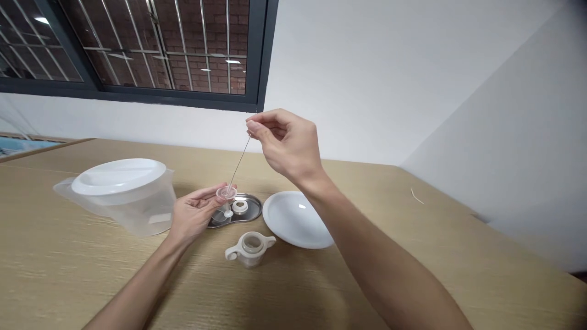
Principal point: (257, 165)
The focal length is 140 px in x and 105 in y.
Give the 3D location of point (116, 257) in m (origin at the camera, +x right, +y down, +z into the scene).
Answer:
(-0.296, 0.258, 0.299)

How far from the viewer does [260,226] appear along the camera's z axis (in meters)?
0.383

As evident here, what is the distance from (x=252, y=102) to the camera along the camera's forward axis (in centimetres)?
69.7

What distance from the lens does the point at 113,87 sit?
728 mm

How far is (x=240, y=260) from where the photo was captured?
0.967ft

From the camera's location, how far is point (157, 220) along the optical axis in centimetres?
38.1

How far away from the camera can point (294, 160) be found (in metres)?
0.155

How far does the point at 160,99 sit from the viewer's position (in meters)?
0.755

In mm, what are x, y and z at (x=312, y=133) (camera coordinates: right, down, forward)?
(60, -44, 152)

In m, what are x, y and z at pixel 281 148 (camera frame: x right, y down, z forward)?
(0.028, -0.023, 0.159)

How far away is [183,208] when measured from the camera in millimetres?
238

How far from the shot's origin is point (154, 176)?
0.260 m
